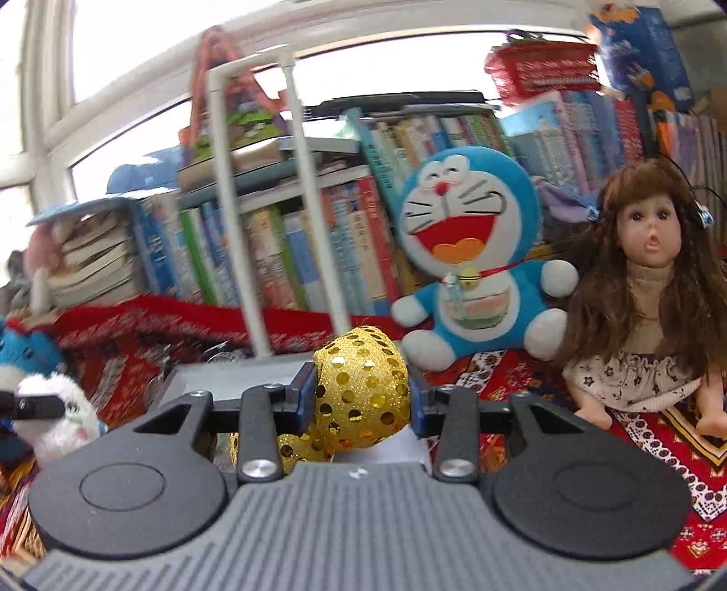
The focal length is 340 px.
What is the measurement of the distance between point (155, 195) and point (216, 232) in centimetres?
10.7

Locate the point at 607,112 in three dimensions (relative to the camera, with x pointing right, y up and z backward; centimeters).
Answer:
(42.2, 30.3, -40.1)

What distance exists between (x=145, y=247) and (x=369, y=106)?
1.252ft

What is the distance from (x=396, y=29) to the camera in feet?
1.61

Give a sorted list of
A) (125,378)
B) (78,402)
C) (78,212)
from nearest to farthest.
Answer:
(78,402) → (78,212) → (125,378)

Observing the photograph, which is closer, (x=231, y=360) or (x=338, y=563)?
(x=338, y=563)

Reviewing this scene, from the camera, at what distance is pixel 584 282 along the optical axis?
0.892 ft

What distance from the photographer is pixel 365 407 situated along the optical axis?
0.12 m

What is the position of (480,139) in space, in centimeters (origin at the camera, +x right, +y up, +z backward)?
(18.4, 22.8, -45.5)

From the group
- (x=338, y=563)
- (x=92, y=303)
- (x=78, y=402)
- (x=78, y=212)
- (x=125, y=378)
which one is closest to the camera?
(x=338, y=563)

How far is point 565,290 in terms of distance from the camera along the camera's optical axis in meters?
0.29

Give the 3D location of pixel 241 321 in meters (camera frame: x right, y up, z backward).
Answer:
(-0.159, -0.041, -0.436)

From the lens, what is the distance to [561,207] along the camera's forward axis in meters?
0.38

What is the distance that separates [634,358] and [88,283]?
67.7cm

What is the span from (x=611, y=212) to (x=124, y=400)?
678 millimetres

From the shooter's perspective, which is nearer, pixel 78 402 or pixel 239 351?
pixel 78 402

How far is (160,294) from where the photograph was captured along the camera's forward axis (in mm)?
430

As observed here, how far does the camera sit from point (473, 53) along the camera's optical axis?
528 mm

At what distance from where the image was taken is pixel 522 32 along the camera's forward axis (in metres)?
0.37

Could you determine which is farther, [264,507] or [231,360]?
[231,360]

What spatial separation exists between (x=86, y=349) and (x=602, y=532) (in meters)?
0.60

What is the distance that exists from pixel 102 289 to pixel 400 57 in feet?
2.14

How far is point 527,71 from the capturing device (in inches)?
16.20
